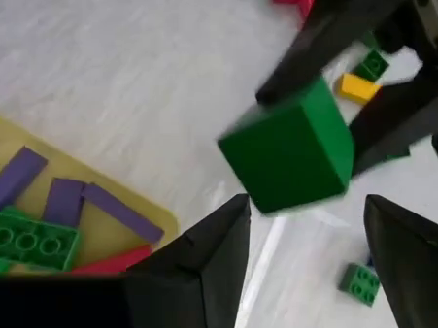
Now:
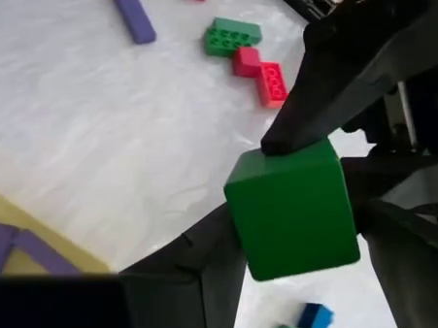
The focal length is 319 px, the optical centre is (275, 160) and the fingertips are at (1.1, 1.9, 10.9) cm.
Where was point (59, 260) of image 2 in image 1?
[126, 210]
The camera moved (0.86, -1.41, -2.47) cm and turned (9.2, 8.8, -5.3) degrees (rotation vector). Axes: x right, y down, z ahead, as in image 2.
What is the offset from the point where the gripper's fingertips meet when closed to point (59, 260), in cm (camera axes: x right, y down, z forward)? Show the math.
Match in image 1: (126, 210)
Lens distortion: small, but the shift is too small to rely on once the turn is undone
Depth ≈ 27.1 cm
Right of the camera ≈ -18.6 cm
Down from the camera ≈ 8.6 cm
From the fingertips = (right, down, depth) - fingertips = (-18.6, 8.6, 27.1) - (1.1, 1.9, 10.9) = (-19.7, 6.7, 16.2) cm
If I closed now, would that point be between the fingertips? no
